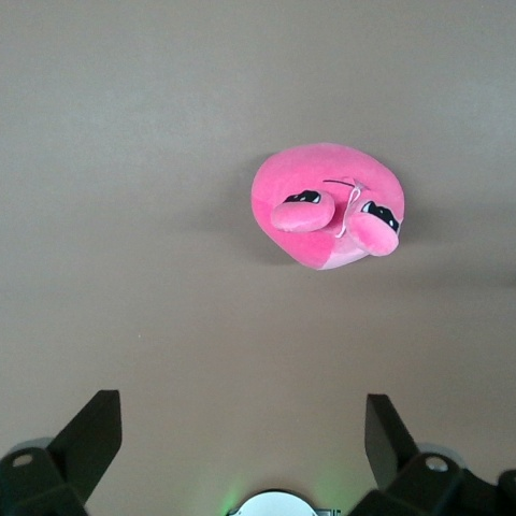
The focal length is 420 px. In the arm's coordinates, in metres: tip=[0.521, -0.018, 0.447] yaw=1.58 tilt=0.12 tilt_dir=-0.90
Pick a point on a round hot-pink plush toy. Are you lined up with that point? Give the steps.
Round hot-pink plush toy: pixel (327, 201)
Going straight down, the gripper lands at: (290, 257)
Offset right in the image: about 0.044 m
Offset up in the image: about 0.081 m
Image right, in the arm's axes = (cos(yaw), sin(yaw)) = (cos(1.58), sin(1.58)) = (-0.009, 1.000)
Image up, in the arm's axes = (-sin(yaw), cos(yaw)) = (-1.000, -0.009)
Move = offset right * image right + offset up * image up = 0.044 * (-0.009, 1.000) + 0.081 * (-1.000, -0.009) = (-0.081, 0.043) m
New position = tip + move = (0.521, -0.018) + (-0.081, 0.043) = (0.440, 0.025) m
Distance to move = sqrt((-0.081)^2 + 0.043^2) = 0.092 m
Lined up (within 0.02 m)? 0.092 >= 0.02, so no
